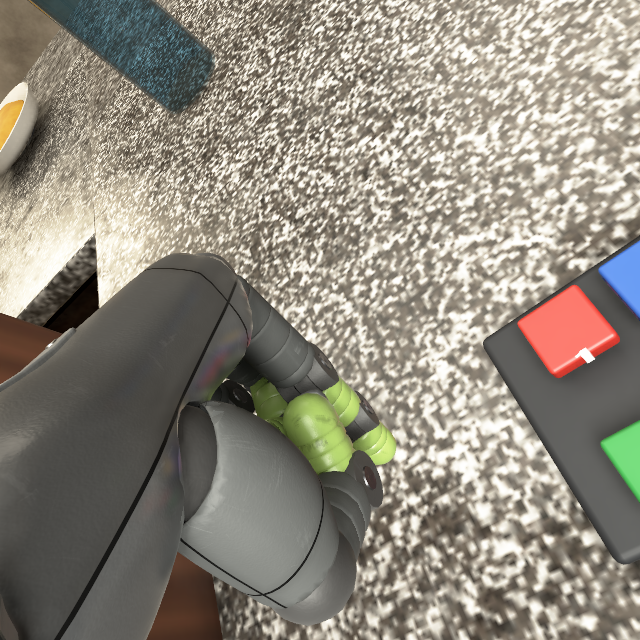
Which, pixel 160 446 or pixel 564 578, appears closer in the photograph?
pixel 160 446

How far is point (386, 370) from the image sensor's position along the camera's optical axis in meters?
0.44

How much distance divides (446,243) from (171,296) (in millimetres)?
361

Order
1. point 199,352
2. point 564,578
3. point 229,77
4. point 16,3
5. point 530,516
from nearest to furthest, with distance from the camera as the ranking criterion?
point 199,352 < point 564,578 < point 530,516 < point 229,77 < point 16,3

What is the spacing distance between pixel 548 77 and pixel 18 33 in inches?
155.95

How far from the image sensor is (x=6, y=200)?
52.53 inches

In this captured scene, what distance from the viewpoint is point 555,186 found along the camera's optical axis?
400 mm

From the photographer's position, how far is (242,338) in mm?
127

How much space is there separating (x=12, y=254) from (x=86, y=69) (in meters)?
0.48

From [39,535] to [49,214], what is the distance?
46.65 inches

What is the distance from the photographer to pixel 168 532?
0.272 ft

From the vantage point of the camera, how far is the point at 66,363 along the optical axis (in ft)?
0.30

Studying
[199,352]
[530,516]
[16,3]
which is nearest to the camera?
[199,352]

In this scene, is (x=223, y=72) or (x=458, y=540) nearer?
(x=458, y=540)

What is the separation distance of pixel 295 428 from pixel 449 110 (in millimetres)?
430

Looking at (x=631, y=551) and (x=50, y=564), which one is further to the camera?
(x=631, y=551)

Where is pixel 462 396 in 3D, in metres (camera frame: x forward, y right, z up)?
(0.388, 0.104, -0.056)

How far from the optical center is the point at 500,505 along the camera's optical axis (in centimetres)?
34.5

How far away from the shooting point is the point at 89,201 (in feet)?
3.25

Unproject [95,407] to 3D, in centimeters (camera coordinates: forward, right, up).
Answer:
(8.2, -3.5, -1.3)

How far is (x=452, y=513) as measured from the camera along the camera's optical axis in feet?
1.19

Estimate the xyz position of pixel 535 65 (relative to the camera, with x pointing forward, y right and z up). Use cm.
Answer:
(45.1, 18.2, 21.5)

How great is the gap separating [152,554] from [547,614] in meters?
0.31
